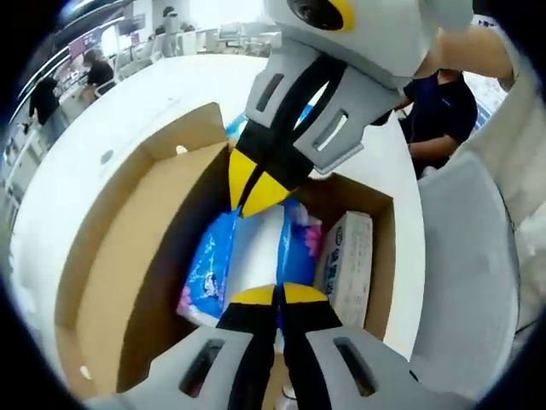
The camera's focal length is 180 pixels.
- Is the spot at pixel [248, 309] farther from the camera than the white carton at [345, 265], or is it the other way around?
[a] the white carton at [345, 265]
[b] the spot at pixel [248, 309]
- a
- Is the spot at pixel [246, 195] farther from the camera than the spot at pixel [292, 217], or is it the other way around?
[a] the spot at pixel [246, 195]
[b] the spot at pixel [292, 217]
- b
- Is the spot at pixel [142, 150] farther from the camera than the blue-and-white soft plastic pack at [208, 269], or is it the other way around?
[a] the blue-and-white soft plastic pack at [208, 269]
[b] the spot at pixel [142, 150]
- b
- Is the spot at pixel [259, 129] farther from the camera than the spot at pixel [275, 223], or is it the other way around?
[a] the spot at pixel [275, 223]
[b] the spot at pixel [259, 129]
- a
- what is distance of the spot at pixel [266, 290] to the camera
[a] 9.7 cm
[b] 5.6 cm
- a
